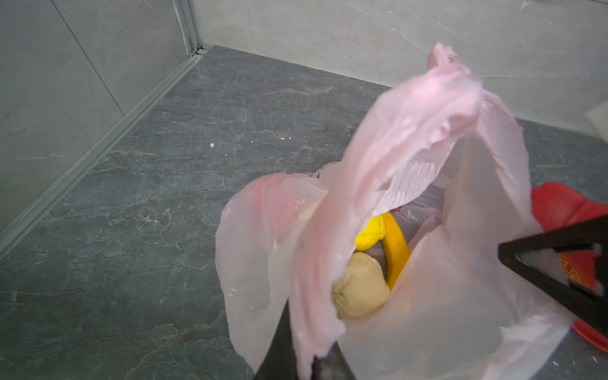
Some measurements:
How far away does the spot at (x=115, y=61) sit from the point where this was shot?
422 millimeters
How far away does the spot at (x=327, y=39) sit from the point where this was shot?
549 millimeters
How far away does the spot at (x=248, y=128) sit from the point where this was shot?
423 millimeters
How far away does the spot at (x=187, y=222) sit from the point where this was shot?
305 millimeters
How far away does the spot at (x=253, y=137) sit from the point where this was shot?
411 millimeters
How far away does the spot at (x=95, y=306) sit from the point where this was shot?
240 millimeters
